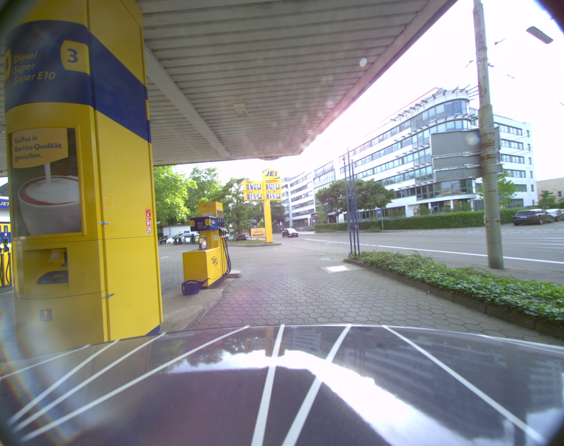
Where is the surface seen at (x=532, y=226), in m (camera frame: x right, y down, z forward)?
(25.48, 0.11, 20.23)

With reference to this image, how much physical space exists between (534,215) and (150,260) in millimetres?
33135

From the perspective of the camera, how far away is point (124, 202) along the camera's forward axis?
233cm

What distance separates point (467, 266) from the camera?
7.25 meters

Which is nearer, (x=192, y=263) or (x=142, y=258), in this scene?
(x=142, y=258)

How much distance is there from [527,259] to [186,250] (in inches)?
877

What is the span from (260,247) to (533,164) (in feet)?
222

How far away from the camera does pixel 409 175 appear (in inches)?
1435

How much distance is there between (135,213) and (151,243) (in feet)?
1.47

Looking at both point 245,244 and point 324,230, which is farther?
point 324,230

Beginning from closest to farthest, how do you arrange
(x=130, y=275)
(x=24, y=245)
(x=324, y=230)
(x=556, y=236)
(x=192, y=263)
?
(x=24, y=245), (x=130, y=275), (x=192, y=263), (x=556, y=236), (x=324, y=230)

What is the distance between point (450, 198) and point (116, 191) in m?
40.5

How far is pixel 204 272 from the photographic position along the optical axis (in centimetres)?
459

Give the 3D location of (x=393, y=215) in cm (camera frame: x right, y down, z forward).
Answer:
(2056, -184, 3687)

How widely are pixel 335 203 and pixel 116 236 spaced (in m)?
35.0

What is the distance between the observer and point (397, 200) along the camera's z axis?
38.8 m

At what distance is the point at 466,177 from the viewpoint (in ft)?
20.5

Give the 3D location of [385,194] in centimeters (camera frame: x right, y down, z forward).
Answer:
(1564, -477, 3035)

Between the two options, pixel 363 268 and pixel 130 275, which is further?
pixel 363 268

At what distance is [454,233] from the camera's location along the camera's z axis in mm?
19424

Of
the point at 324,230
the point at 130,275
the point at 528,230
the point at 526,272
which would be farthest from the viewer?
the point at 324,230

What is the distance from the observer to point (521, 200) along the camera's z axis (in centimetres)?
4318

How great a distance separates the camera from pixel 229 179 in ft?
88.7
